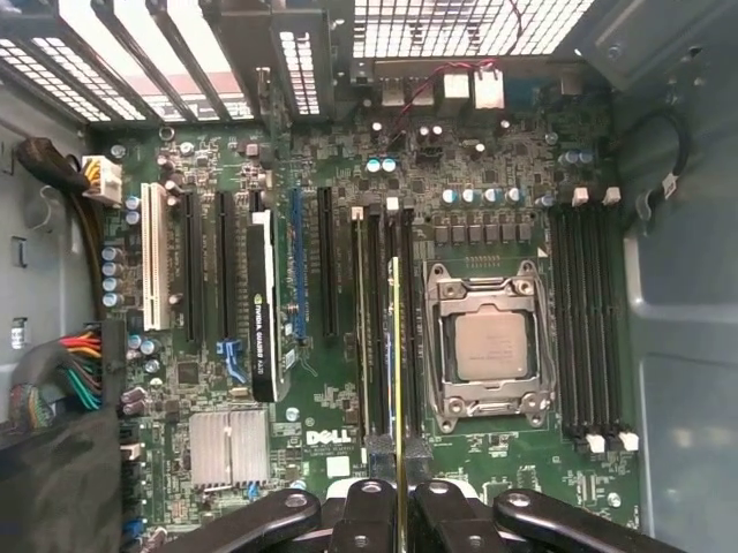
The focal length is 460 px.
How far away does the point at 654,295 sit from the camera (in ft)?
0.879

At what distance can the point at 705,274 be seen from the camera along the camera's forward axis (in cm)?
23.0

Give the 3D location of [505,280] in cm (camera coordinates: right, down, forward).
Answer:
(8.5, -0.2, 28.0)

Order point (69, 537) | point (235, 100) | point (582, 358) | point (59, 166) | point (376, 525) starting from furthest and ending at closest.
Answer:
point (582, 358) > point (235, 100) > point (59, 166) > point (69, 537) > point (376, 525)

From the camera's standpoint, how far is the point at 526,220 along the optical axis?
0.939ft

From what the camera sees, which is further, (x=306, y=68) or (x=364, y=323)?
(x=364, y=323)

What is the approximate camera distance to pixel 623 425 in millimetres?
275

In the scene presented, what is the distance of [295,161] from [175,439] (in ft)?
0.601

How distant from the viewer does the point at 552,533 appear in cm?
9.7

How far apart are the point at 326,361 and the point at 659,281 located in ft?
0.659

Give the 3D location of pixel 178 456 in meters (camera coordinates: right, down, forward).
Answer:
(-0.113, 0.104, 0.271)

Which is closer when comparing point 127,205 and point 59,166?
point 59,166

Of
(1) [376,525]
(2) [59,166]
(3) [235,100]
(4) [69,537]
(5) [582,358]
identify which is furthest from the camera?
(5) [582,358]

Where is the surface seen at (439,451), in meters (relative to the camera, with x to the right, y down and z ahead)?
(0.044, 0.102, 0.277)

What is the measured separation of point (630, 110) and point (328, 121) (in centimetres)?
18.3

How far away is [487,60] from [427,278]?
128 millimetres

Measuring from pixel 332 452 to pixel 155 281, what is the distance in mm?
145

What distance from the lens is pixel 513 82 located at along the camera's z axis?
276 millimetres

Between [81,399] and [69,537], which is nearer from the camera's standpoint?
[69,537]

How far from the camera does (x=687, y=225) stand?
0.240 m

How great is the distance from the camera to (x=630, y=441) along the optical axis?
265mm

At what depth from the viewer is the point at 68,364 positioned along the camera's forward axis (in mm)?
225

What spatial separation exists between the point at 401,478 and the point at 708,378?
0.610 feet
